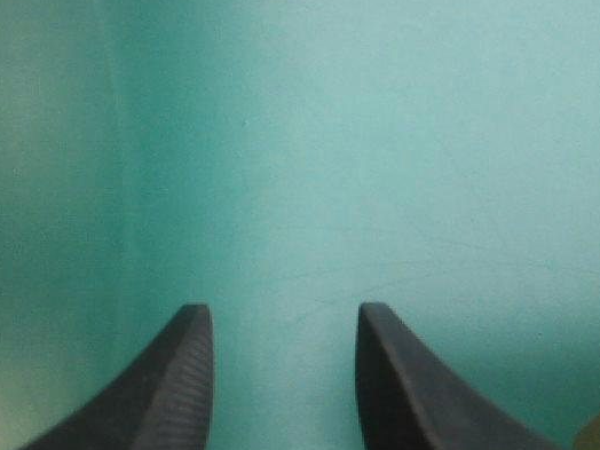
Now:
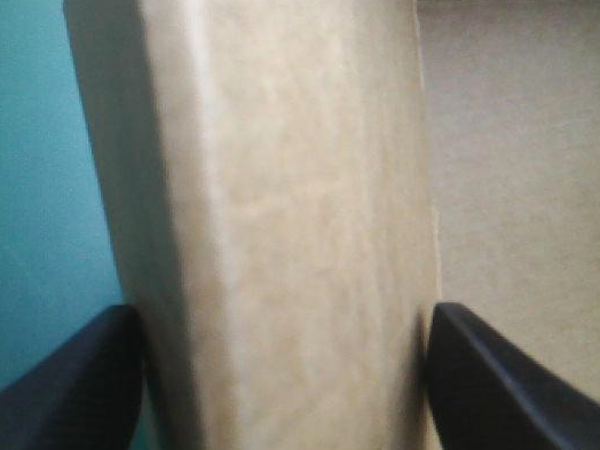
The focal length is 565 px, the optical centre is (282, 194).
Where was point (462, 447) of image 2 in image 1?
on the gripper
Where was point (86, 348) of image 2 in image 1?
on the gripper
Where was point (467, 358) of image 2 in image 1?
on the gripper
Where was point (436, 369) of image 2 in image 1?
on the gripper
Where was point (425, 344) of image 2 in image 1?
on the gripper
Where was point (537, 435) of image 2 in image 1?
on the gripper
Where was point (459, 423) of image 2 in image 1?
on the gripper
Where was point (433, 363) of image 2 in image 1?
on the gripper
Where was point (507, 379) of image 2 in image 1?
on the gripper
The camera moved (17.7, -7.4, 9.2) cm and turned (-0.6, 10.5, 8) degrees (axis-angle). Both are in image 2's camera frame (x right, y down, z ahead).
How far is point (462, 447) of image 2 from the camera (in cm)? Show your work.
Same point in image 1: it moves with the camera, so can't triangulate
Estimated depth: about 10.1 cm
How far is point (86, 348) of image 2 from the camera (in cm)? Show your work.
Same point in image 1: it moves with the camera, so can't triangulate
Estimated depth: about 9.5 cm
